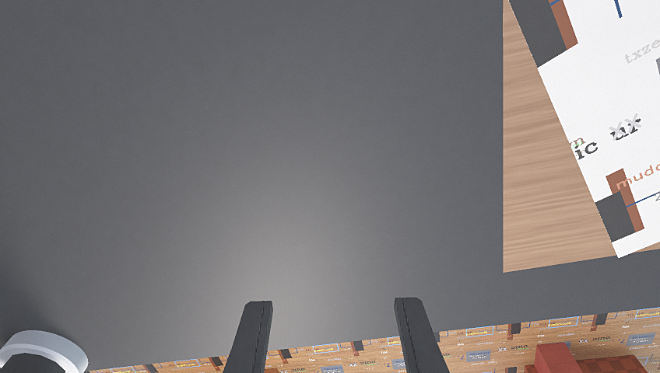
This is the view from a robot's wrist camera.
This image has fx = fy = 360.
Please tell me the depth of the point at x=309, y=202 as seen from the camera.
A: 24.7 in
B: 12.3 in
B
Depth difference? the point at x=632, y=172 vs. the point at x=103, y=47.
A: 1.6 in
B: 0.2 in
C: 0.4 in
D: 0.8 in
A
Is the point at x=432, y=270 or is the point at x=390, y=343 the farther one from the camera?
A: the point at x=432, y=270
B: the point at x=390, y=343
B
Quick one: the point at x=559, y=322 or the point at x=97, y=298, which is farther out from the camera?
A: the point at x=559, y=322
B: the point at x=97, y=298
A
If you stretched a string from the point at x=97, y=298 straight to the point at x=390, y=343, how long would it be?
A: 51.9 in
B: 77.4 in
A
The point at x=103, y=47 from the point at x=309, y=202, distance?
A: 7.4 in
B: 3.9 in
A
